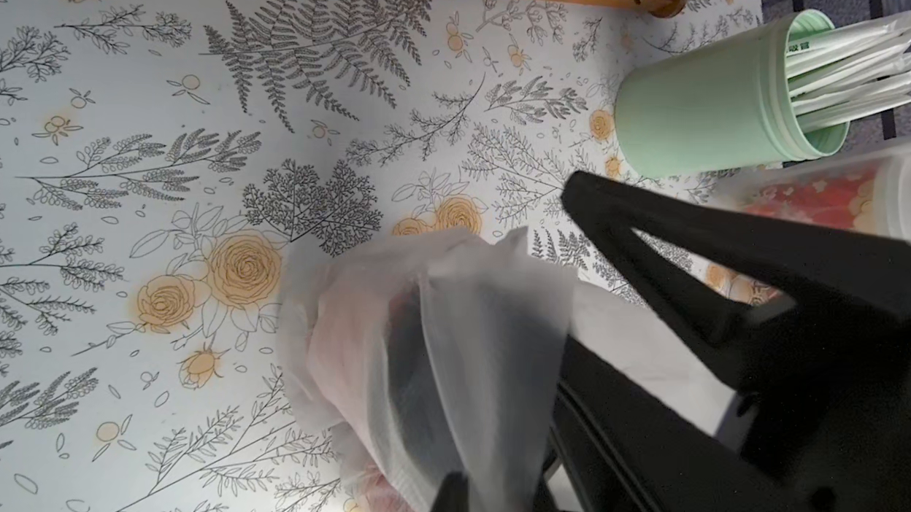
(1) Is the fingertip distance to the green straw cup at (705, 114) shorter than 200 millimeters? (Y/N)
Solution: N
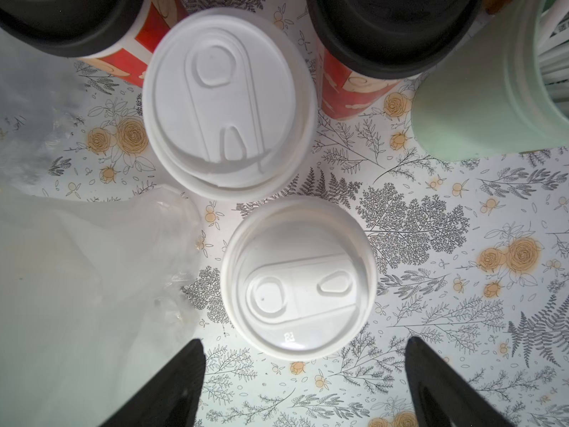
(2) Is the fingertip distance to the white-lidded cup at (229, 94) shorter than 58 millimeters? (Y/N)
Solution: N
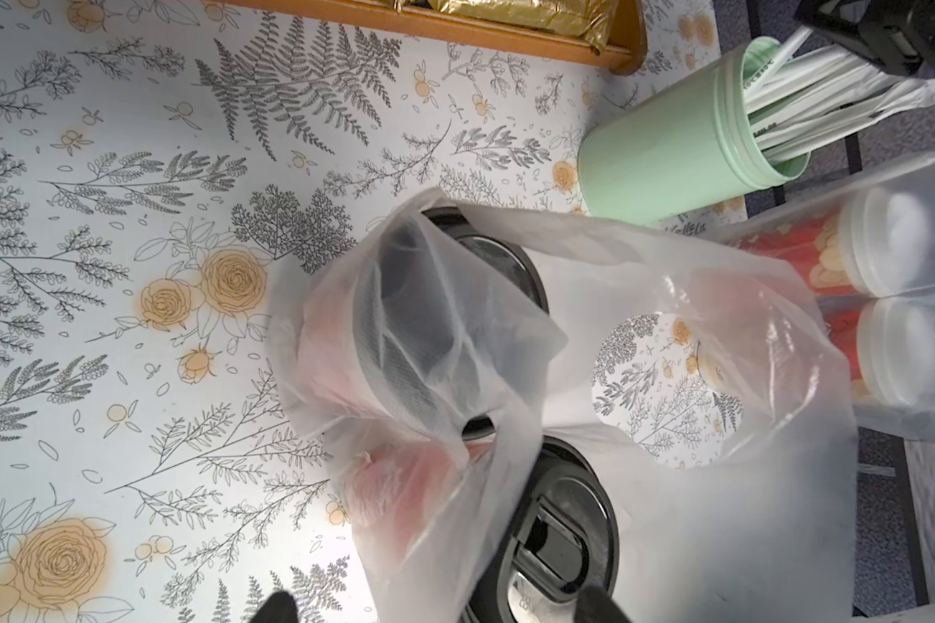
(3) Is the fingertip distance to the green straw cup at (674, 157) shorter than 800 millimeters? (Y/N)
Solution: Y
